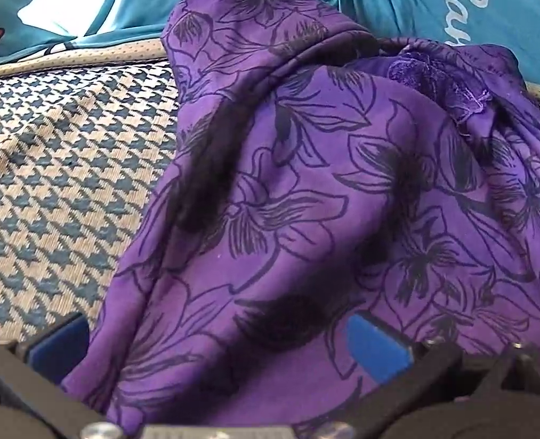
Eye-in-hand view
Distance from camera: which is greater, the spot at (225,341) or the spot at (208,283)?
Answer: spot at (208,283)
Judge whether the spot at (272,409) lies more than 8 centimeters away from the camera. (Y/N)
Answer: Y
Looking at this photo, what's the depth of the spot at (221,212), in cm?
Answer: 24.2
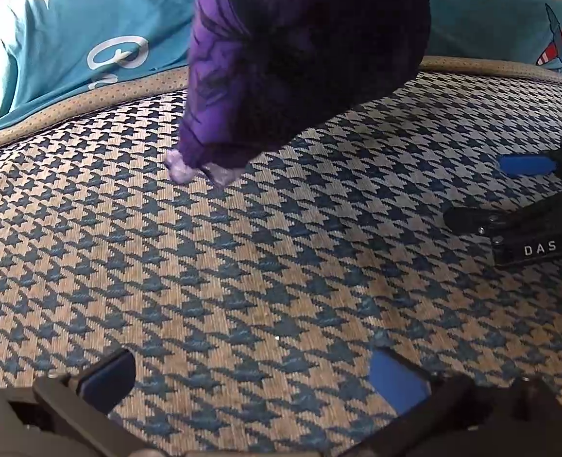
Distance from camera: which is greater, the spot at (365,177) or the spot at (538,236)?
Answer: spot at (365,177)
Judge whether the spot at (240,444) lies more than 20 centimeters away from the camera. (Y/N)
Answer: N
Looking at this photo, what's the depth of the spot at (298,280), in cm?
Answer: 22.0
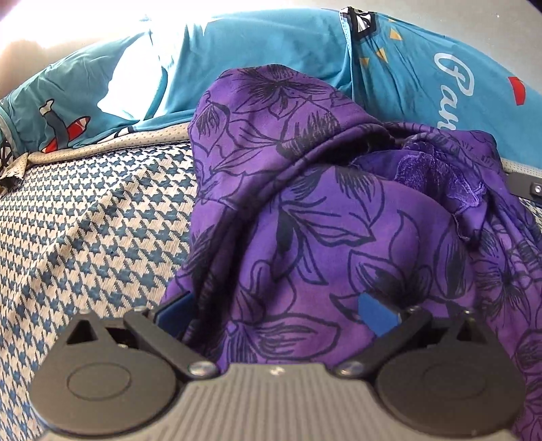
Distance from camera: which is greater, the spot at (430,289) or the spot at (100,324)?
Answer: spot at (430,289)
Judge whether the spot at (285,233) lies more than 9 centimeters away from the camera. (Y/N)
Answer: Y
Looking at this photo, what's the depth of the spot at (157,352), in cm?
Answer: 6.5
